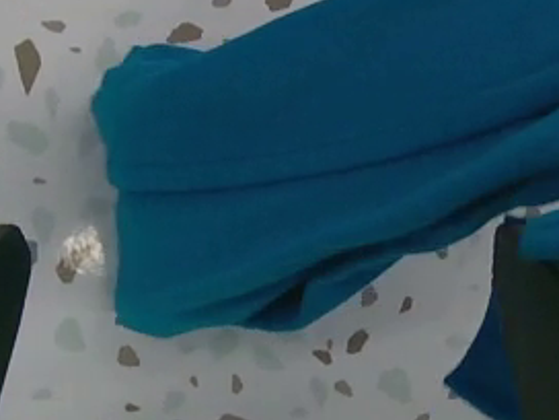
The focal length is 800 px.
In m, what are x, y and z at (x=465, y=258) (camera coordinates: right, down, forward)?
(0.098, 0.025, 0.427)

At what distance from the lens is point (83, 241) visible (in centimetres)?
37.5

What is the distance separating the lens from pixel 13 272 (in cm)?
14.4

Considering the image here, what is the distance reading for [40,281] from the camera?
36.7 centimetres

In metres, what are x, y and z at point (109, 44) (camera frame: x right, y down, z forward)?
(-0.084, -0.082, 0.392)

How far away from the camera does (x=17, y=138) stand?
37.3 centimetres

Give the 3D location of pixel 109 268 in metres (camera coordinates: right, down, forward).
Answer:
(-0.078, 0.026, 0.377)

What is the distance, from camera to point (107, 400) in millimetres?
367

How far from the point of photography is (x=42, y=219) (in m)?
0.371

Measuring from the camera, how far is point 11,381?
35.8 cm

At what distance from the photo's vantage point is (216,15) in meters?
0.410

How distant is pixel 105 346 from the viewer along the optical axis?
37.1 cm
